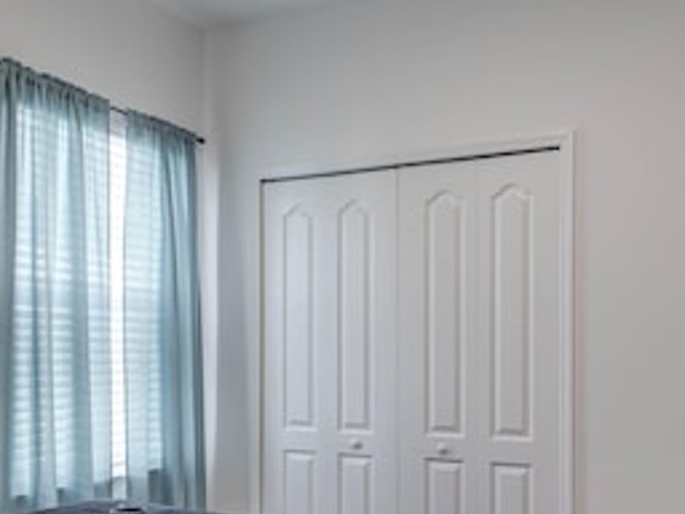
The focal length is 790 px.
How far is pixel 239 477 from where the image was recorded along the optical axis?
3.93 metres

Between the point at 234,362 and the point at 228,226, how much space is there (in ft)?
2.25

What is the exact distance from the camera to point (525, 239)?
3342 mm

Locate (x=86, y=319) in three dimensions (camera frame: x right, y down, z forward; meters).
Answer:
(-1.01, 0.26, 3.23)

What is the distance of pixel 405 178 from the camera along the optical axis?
3635 millimetres

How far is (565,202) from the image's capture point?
325 cm

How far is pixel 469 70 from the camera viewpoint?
3527 mm

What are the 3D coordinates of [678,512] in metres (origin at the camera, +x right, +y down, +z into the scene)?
(1.31, 1.00, 2.93)

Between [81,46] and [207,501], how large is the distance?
6.99ft

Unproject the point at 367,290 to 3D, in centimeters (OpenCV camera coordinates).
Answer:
(13, 17, 368)

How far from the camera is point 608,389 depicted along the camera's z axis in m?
3.10

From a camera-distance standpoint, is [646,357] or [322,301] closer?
[646,357]

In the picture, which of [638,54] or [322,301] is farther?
[322,301]

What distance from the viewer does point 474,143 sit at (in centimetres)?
345

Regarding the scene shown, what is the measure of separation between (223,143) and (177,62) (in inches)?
16.8

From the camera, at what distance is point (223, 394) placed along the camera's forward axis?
4.01 meters

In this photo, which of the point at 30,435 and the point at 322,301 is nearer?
the point at 30,435

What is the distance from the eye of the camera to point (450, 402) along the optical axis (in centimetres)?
343

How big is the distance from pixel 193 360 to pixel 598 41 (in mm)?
2271

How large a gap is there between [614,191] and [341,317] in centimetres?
135

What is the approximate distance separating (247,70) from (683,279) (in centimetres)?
231
